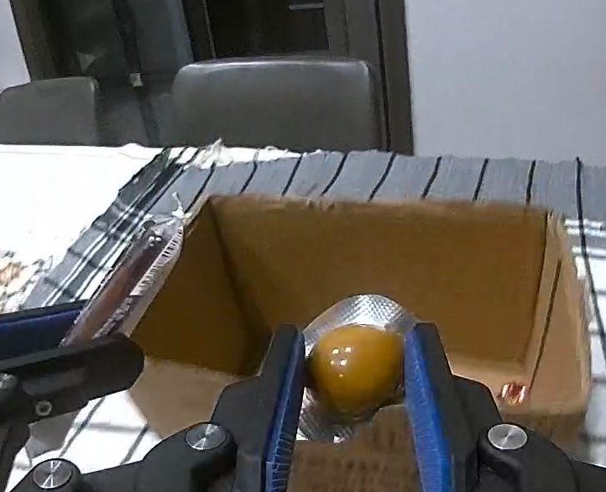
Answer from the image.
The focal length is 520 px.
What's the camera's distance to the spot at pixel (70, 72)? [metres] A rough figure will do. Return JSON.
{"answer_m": 1.97}

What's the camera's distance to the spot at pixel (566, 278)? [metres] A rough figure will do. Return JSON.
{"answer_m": 0.25}

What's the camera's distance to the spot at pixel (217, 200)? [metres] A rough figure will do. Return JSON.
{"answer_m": 0.35}

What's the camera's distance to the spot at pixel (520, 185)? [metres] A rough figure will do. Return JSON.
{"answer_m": 0.57}

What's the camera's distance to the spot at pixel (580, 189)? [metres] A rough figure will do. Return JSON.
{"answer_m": 0.55}

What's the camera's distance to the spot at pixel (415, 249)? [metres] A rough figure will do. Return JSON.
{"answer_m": 0.33}

